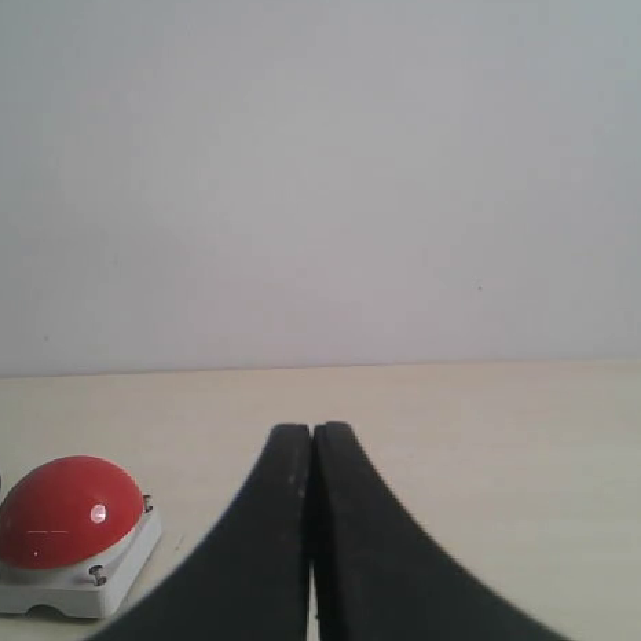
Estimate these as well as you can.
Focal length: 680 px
For the fingers to point straight at the red button, how much horizontal and vertical travel is needed? I need it in centimetres. Digits only. Use signs: + is left and down.
=> [13.7, 19.7]
How far should the end effector advance along its axis to be level with the red button? I need it in centimetres. Digits only.
=> 22.5
